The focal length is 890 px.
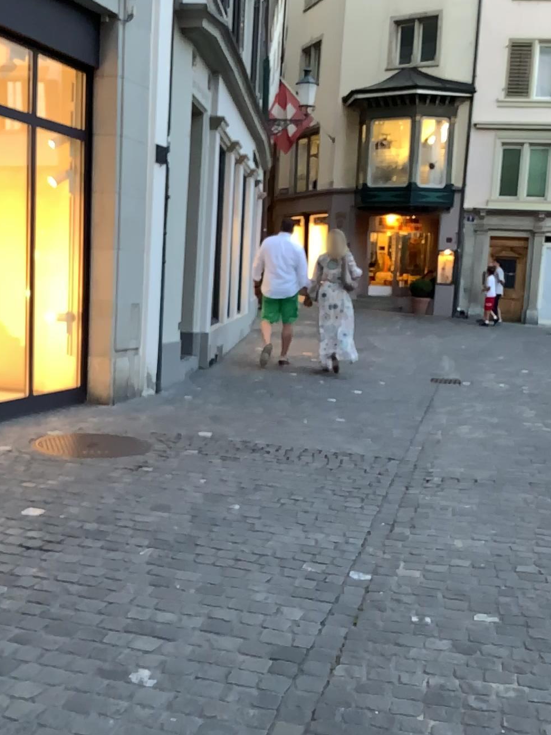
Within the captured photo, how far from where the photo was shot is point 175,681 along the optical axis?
2709 millimetres

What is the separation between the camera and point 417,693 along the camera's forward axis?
268 centimetres

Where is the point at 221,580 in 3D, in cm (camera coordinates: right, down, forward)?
(-22, 85, 355)

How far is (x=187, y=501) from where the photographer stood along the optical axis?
4638 mm

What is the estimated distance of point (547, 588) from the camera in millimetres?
3573

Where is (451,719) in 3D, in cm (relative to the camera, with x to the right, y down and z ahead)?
(50, 100, 253)

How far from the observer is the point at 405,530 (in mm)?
4351

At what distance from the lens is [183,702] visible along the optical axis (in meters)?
2.59

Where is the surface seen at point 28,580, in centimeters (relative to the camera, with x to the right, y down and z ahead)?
(-94, 81, 342)

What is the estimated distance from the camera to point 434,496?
495cm

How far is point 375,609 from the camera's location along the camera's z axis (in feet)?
10.9

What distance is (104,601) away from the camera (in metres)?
3.27

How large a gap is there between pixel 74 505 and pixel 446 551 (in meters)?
1.81
